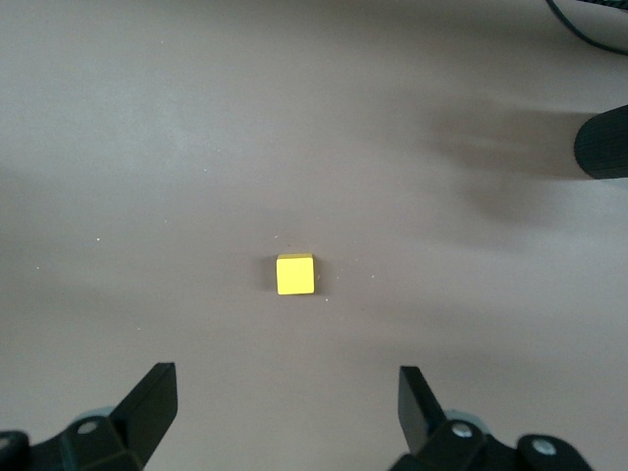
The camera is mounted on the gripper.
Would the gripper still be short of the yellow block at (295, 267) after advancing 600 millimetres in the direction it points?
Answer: No
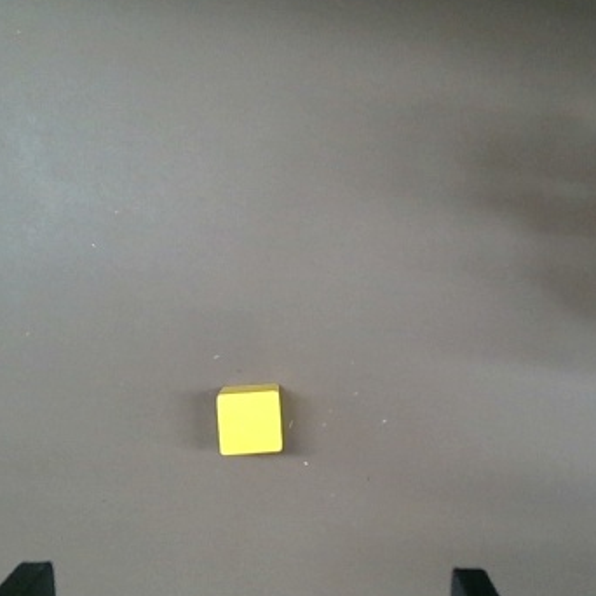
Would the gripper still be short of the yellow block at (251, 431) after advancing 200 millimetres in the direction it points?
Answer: Yes
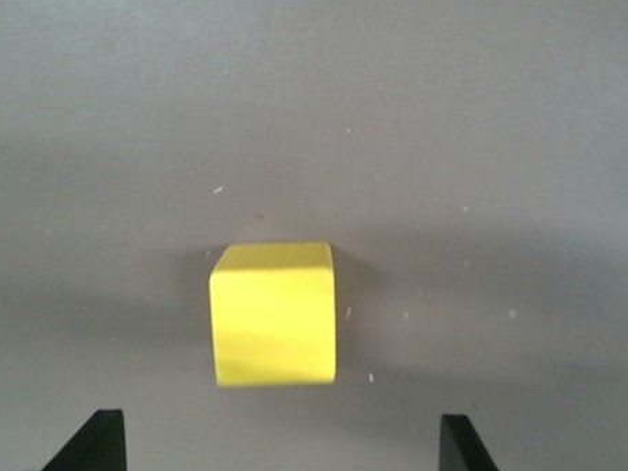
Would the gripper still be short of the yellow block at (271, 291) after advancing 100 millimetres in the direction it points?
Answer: No
